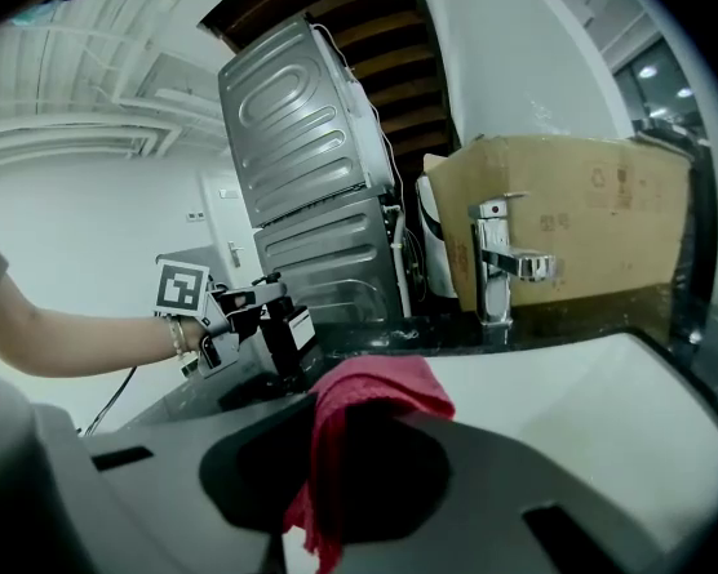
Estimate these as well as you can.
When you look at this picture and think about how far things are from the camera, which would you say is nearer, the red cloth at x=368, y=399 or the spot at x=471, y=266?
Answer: The red cloth at x=368, y=399.
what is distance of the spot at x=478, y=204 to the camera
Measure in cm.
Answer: About 23.4 cm.
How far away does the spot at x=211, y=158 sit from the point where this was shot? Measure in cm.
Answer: About 184.9 cm.
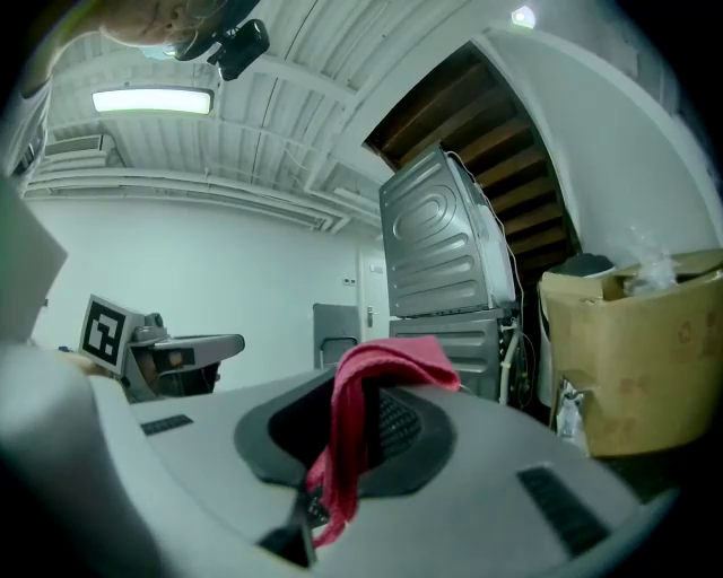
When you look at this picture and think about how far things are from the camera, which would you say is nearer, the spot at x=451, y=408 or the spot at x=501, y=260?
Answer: The spot at x=451, y=408.
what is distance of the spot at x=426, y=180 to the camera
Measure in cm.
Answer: About 71.7 cm.
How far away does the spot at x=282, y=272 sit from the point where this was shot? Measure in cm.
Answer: About 206.3 cm.
